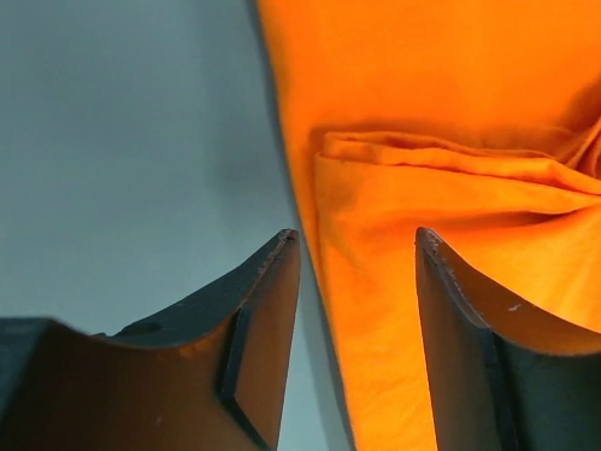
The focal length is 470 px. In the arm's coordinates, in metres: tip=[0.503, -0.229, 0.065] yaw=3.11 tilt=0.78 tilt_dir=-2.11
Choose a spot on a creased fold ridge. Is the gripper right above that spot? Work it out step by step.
Creased fold ridge: pixel (442, 150)
Spot straight below the gripper: (323, 218)
Gap right in the picture ≈ 0.045 m
Gap up in the picture ≈ 0.023 m
Picture right, in the arm's axes = (cos(yaw), sin(yaw)) = (cos(3.11), sin(3.11)) = (-1.000, 0.032)
Picture up, in the arm's axes = (-sin(yaw), cos(yaw)) = (-0.032, -1.000)
Move = gap right × picture right + gap up × picture up = 0.045 × (-1.000, 0.032) + 0.023 × (-0.032, -1.000) = (-0.046, -0.022) m
Target = tip + move = (0.503, -0.229) + (-0.046, -0.022) = (0.457, -0.251) m
Length of the move = √((-0.046)² + (-0.022)²) = 0.051 m
Lined up (within 0.02 m)? 0.051 ≥ 0.02, so no
